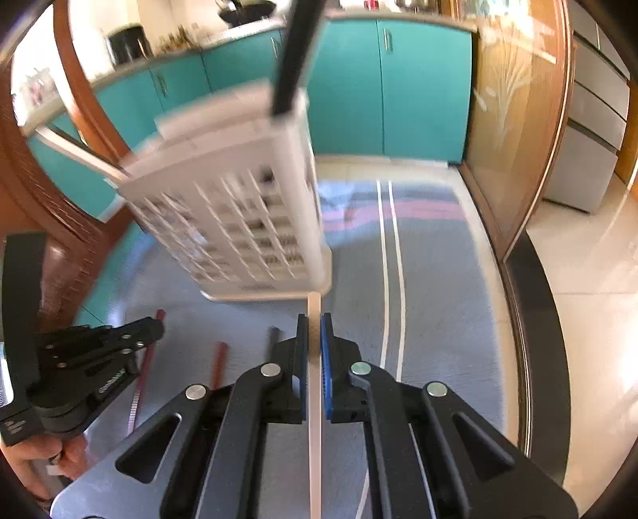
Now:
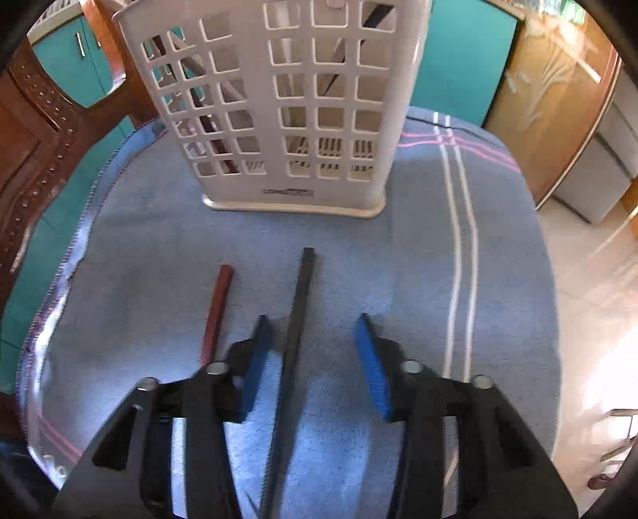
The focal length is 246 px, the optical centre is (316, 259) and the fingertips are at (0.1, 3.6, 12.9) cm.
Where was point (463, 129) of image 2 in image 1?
[406, 193]
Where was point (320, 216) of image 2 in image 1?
[282, 301]
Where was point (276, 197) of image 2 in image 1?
[250, 291]
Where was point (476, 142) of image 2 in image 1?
[417, 203]
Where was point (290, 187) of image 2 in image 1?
[257, 284]
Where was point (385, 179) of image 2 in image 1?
[326, 266]
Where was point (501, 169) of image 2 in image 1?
[438, 223]
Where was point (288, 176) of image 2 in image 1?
[253, 278]
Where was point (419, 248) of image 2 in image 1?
[356, 314]
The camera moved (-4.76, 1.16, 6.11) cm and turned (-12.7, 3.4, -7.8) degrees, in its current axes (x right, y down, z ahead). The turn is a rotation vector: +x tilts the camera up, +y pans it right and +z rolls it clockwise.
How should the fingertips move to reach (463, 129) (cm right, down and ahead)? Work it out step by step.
Match in image 1: (406, 193)
Lens distortion: too large to triangulate
Depth by eye ≈ 20.2 cm
Right of the camera ≈ 15.8 cm
Down from the camera ≈ -13.9 cm
From the fingertips = (right, down, depth) − fingertips = (15.8, -13.9, 20.2) − (0.1, 3.6, 12.9) = (15.7, -17.5, 7.3) cm
If I closed now, would that point be between the fingertips? no
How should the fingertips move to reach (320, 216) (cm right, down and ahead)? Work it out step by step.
Match in image 1: (282, 301)
Lens distortion: small
Without the rotation = (282, 301) rotated by (12.7, -3.4, 7.8) degrees = (266, 240)
Shift in x = 266 − 320 = -54 px
Pixels from centre = 266 − 316 = -50 px
Depth = (focal length × move right − pixels from centre × move ahead) / shift = (246 × (-4.76) − (-50) × 6.11) / (-54) = (-1170.96 − (-305.5)) / (-54) = -865.46 / (-54) = 16.0 cm
Right of the camera = (x − centre x) × depth / focal length = (320 − 316) × 16.0 / 246 = 0.3 cm
Down from the camera = (y − centre y) × depth / focal length = (216 − 259) × 16.0 / 246 = -2.8 cm
From the fingertips = (right, down, depth) − fingertips = (0.3, -2.8, 16.0) − (0.1, 3.6, 12.9) = (0.2, -6.4, 3.1) cm
If I closed now, would that point be between the fingertips? no
